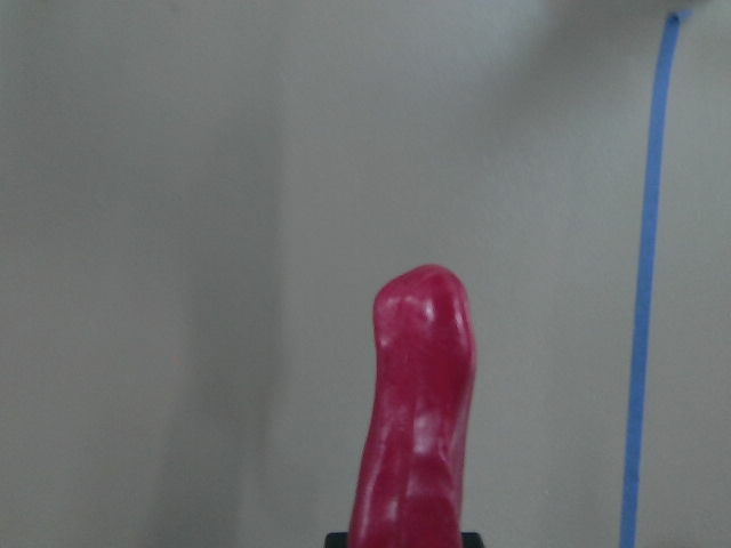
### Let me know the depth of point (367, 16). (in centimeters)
Approximately 28.6 cm.

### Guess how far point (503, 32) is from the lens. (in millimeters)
Estimated at 299 mm.

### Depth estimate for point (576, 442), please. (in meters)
Somewhere near 0.291 m.

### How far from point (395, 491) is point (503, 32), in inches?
10.4 in or so.

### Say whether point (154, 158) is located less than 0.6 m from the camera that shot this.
yes

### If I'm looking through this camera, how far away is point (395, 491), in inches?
Point (395, 491) sits about 5.2 in away.

